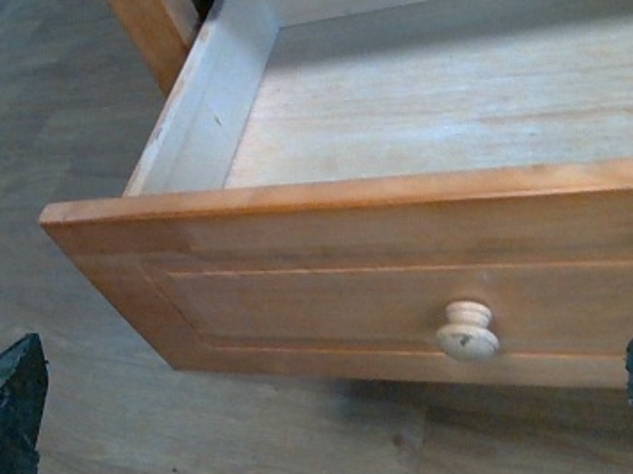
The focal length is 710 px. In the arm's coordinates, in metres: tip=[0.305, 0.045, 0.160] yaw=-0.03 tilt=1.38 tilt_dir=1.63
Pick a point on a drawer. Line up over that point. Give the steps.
Drawer: pixel (557, 116)
Going straight down, the gripper lands: below the image
Error right in the image ≈ 0.086 m
Error up in the image ≈ 0.267 m
Image right, in the arm's axes = (cos(yaw), sin(yaw)) = (cos(-0.03), sin(-0.03)) = (1.000, -0.030)
Image up, in the arm's axes = (-sin(yaw), cos(yaw)) = (0.030, 1.000)
Move = error right × image right + error up × image up = 0.086 × (1.000, -0.030) + 0.267 × (0.030, 1.000) = (0.094, 0.264) m
Goal = tip + move = (0.305, 0.045) + (0.094, 0.264) = (0.399, 0.309) m
Length of the move = √(0.094² + 0.264²) = 0.280 m
Lined up before moving (within 0.02 m)? 0.280 ≥ 0.02, so no
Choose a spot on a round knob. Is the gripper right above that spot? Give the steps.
Round knob: pixel (466, 335)
Going straight down, the gripper lands: below the image
Error right in the image ≈ 0.012 m
Error up in the image ≈ 0.113 m
Image right, in the arm's axes = (cos(yaw), sin(yaw)) = (cos(-0.03), sin(-0.03)) = (1.000, -0.030)
Image up, in the arm's axes = (-sin(yaw), cos(yaw)) = (0.030, 1.000)
Move = error right × image right + error up × image up = 0.012 × (1.000, -0.030) + 0.113 × (0.030, 1.000) = (0.015, 0.113) m
Goal = tip + move = (0.305, 0.045) + (0.015, 0.113) = (0.320, 0.158) m
Length of the move = √(0.015² + 0.113²) = 0.114 m
Lined up (within 0.02 m)? 0.114 ≥ 0.02, so no
